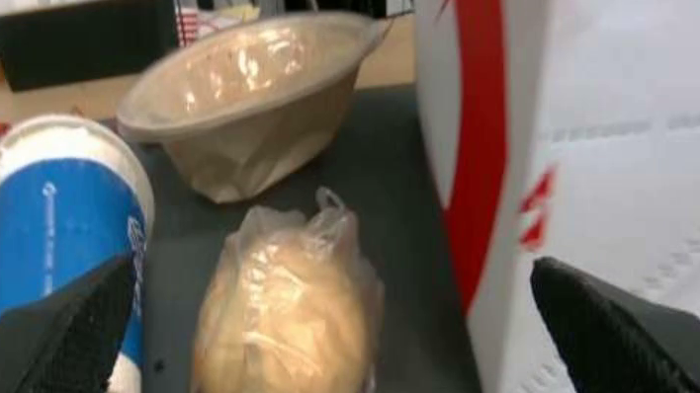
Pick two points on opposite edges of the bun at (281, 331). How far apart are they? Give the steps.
True span ≈ 7.9 cm
Endpoints: (196, 323), (377, 341)
Span in the image = √((377 − 196)² + (341 − 323)²) = 182 px
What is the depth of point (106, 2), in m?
0.636
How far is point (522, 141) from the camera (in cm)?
15.0
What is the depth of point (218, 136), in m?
0.313
